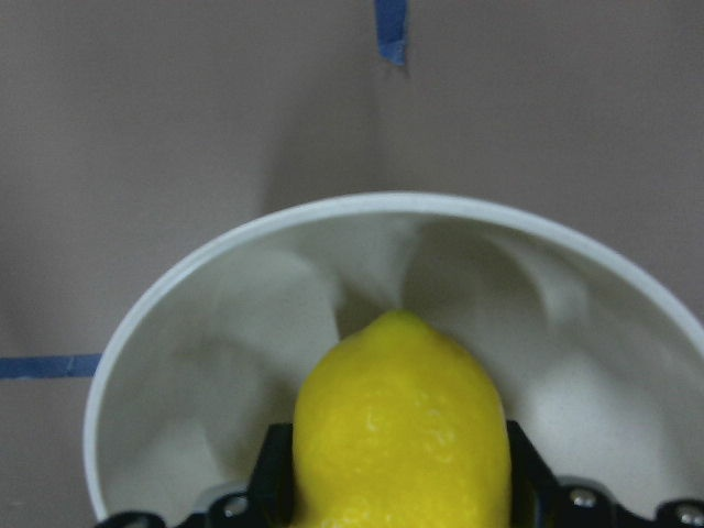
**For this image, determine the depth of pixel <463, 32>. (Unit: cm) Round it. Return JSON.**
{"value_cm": 15}

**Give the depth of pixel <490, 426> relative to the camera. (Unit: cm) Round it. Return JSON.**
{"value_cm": 13}

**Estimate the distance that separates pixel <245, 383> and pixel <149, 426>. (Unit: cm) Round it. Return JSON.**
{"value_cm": 4}

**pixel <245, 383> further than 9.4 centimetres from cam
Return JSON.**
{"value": true}

